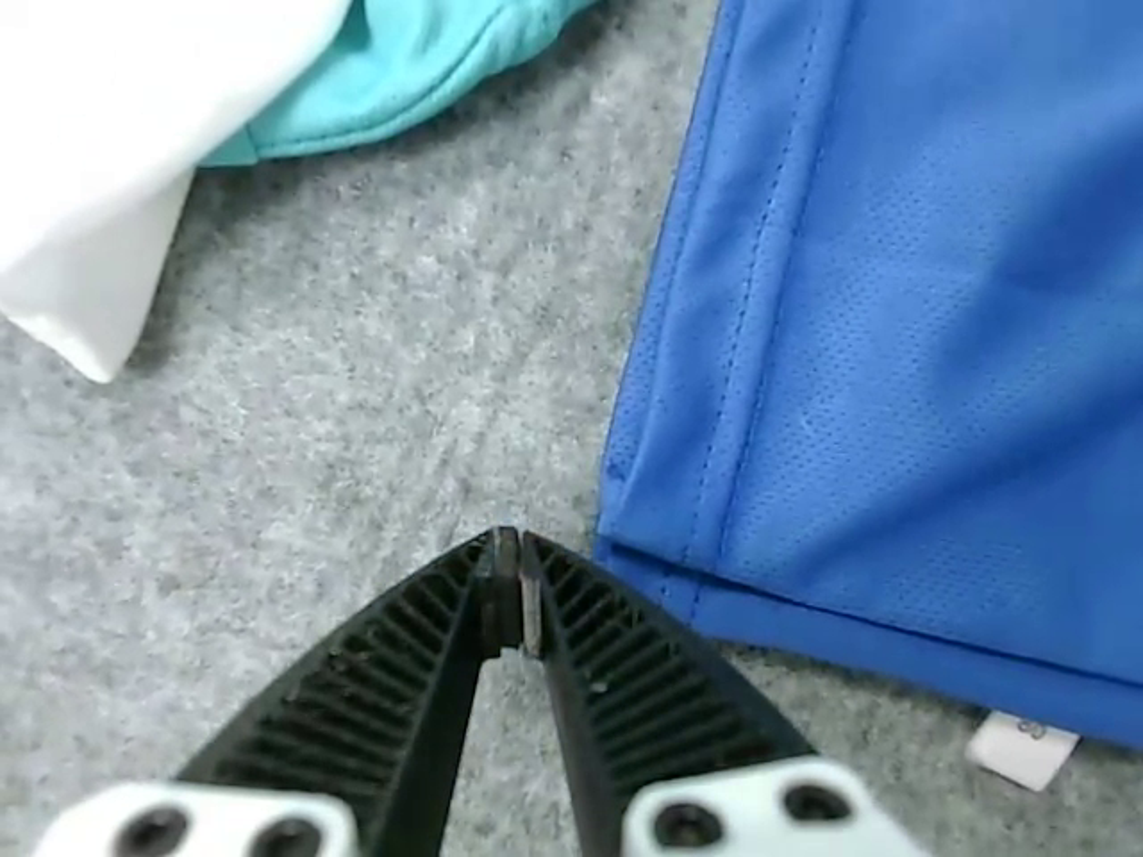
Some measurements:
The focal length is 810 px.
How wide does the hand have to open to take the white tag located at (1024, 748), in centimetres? I'd say 1.0 centimetres.
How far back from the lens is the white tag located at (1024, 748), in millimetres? Around 134 millimetres.
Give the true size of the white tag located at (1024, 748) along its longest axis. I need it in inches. It measures roughly 0.6 inches.
